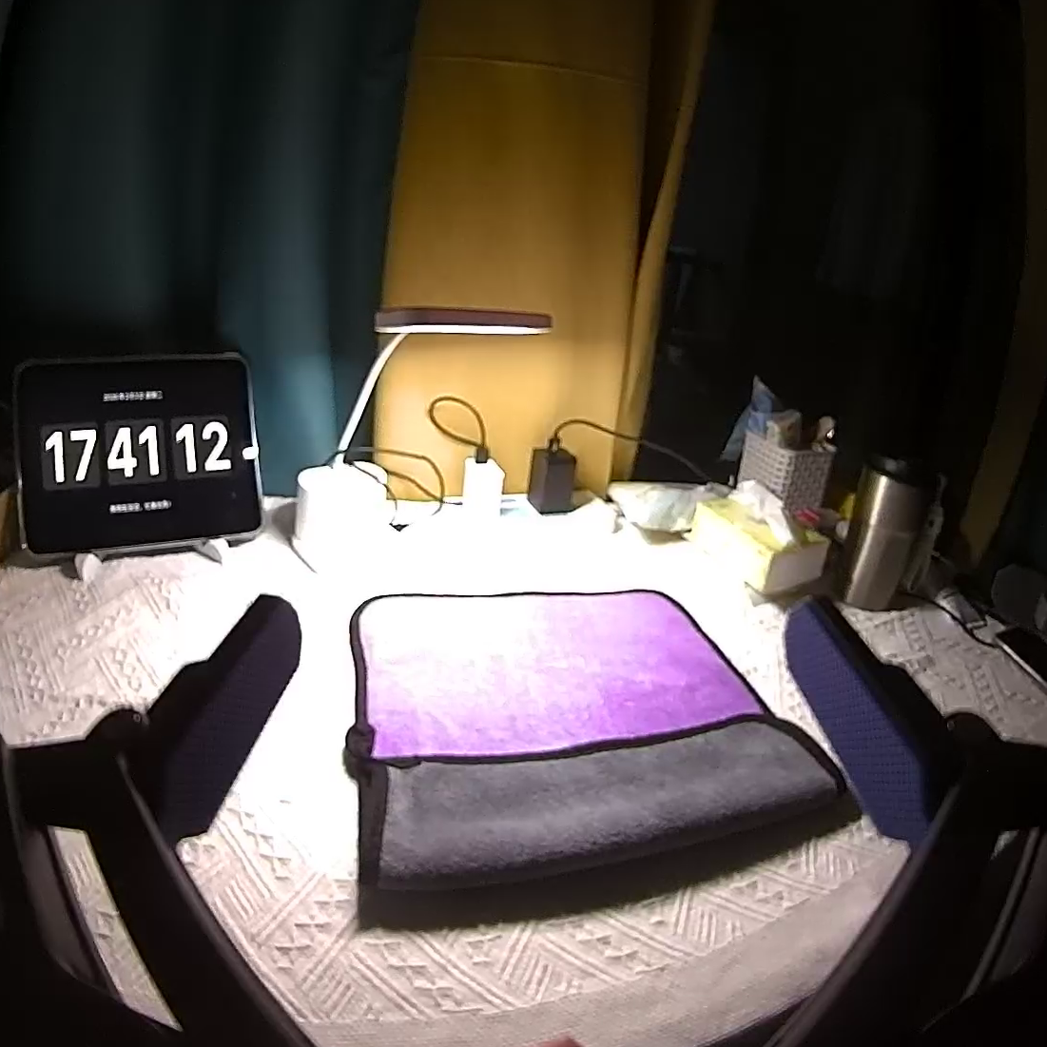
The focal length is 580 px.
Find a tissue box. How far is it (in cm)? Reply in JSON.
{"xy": [729, 533], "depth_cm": 56.9}
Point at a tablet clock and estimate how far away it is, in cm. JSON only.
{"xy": [138, 452], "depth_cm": 45.3}
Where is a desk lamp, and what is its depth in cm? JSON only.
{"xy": [339, 512], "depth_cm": 52.6}
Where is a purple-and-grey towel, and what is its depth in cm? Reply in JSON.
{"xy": [529, 735], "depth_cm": 35.3}
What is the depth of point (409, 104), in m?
0.492
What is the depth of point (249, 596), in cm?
44.1
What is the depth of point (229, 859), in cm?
21.4
